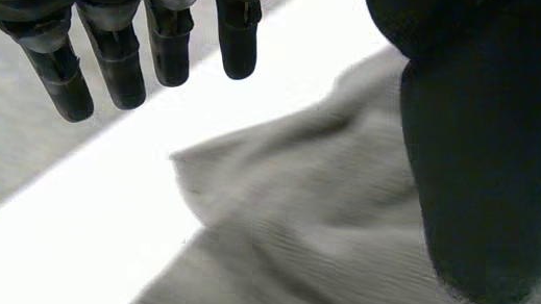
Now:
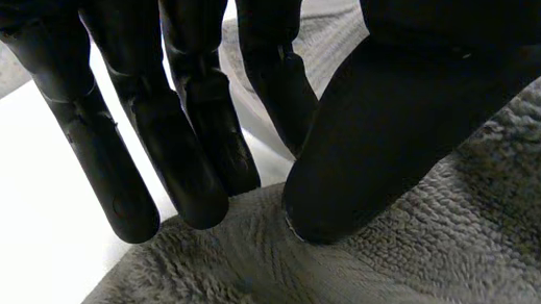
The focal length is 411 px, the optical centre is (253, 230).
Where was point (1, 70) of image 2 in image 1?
[40, 156]
